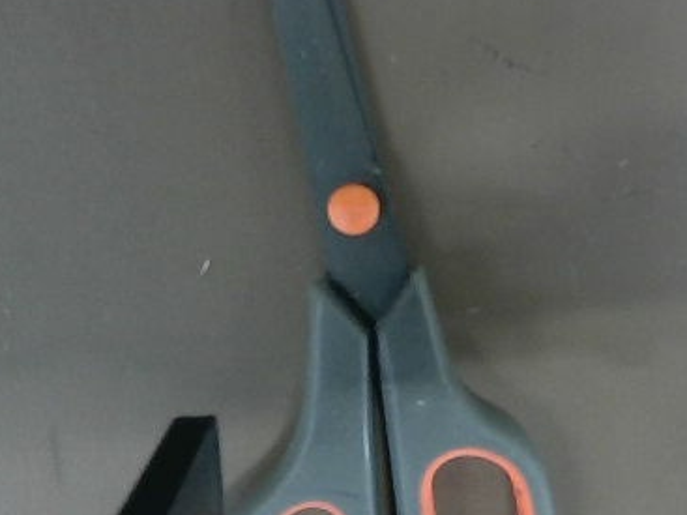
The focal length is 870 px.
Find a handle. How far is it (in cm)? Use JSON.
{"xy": [437, 424], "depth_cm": 17.5}
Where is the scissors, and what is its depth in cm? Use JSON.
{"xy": [379, 364], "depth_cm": 17.5}
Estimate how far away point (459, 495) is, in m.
0.188
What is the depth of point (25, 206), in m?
0.170
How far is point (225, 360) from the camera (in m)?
0.180
